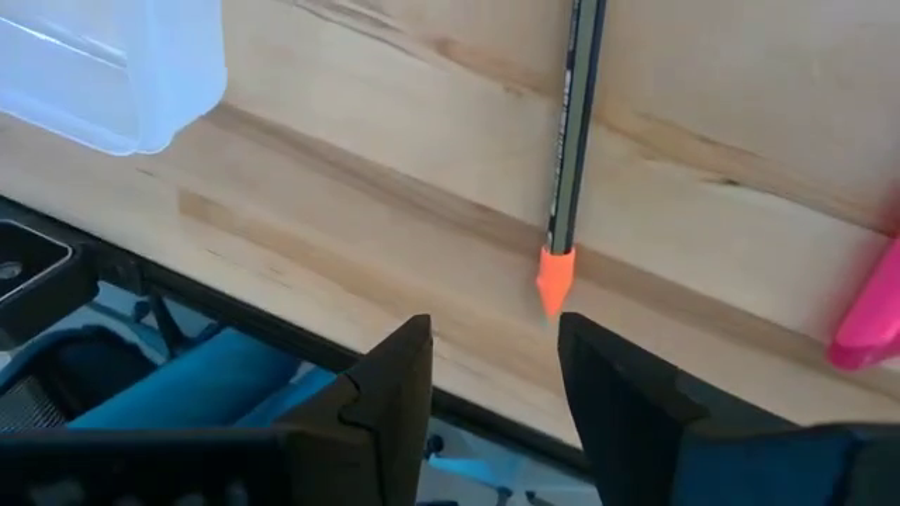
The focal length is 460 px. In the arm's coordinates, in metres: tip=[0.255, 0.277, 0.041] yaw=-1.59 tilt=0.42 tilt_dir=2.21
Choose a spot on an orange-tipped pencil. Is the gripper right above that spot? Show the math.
Orange-tipped pencil: pixel (571, 155)
Going straight down, the gripper lands at: (541, 234)
Gap right in the image ≈ 0.005 m
Gap up in the image ≈ 0.027 m
Image right, in the arm's axes = (cos(yaw), sin(yaw)) = (cos(-1.59), sin(-1.59)) = (-0.019, -1.000)
Image up, in the arm's axes = (-sin(yaw), cos(yaw)) = (1.000, -0.019)
Move = gap right × image right + gap up × image up = 0.005 × (-0.019, -1.000) + 0.027 × (1.000, -0.019) = (0.027, -0.006) m
Goal = tip + move = (0.255, 0.277) + (0.027, -0.006) = (0.282, 0.271) m
Length of the move = √(0.027² + (-0.006)²) = 0.028 m
Lined up (within 0.02 m)? 0.028 ≥ 0.02, so no
